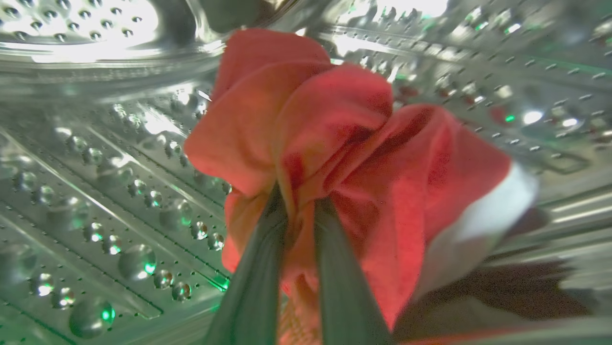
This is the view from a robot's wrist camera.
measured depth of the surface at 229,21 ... 25 cm
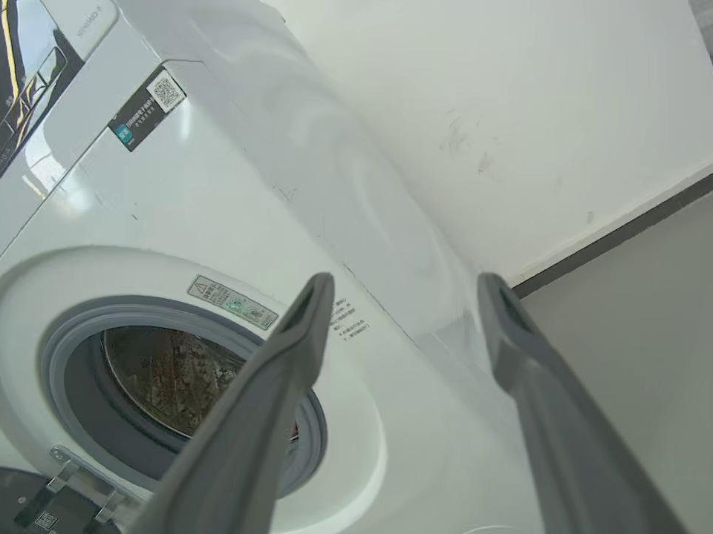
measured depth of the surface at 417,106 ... 81 cm
